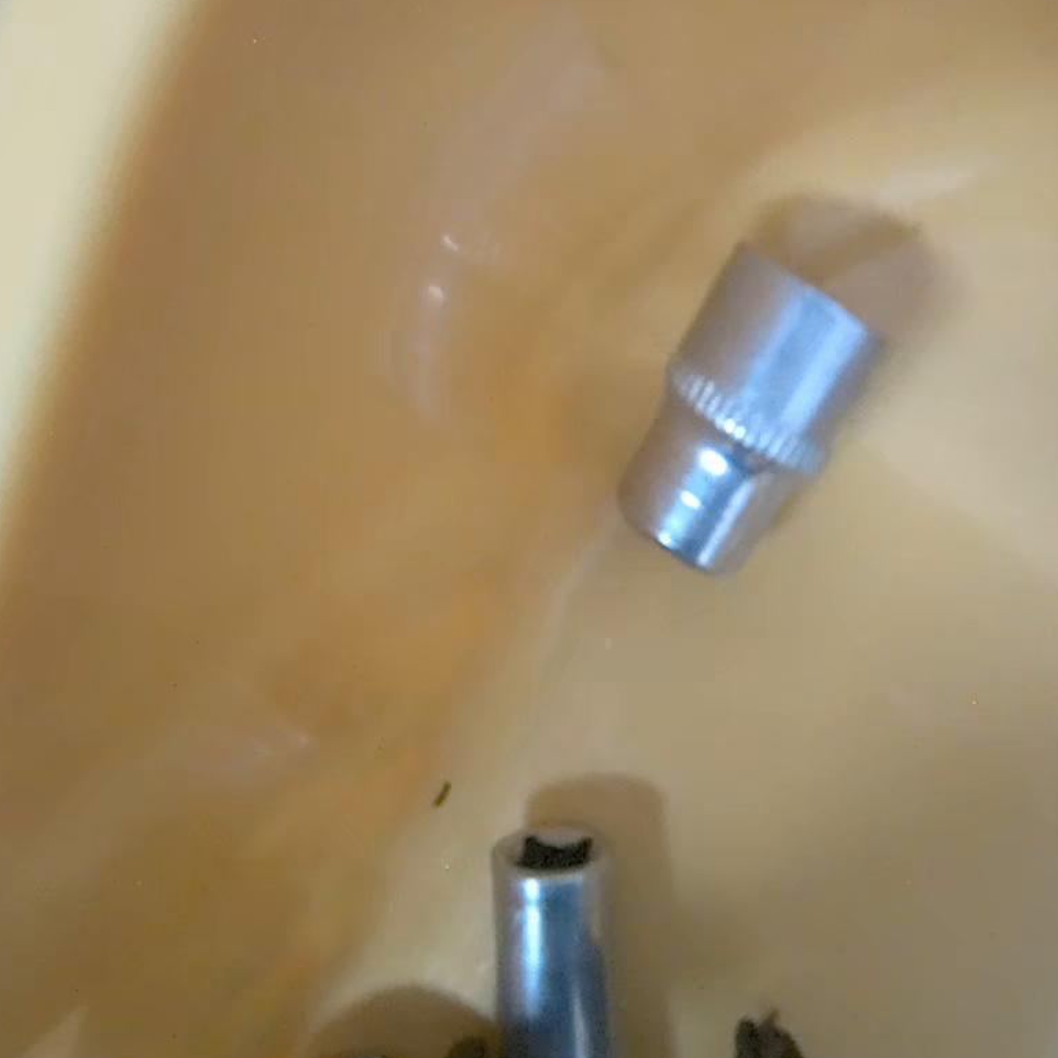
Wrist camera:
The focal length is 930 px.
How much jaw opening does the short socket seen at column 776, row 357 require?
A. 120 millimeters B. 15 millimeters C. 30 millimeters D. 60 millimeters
B
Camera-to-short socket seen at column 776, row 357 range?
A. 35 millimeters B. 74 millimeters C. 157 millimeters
B
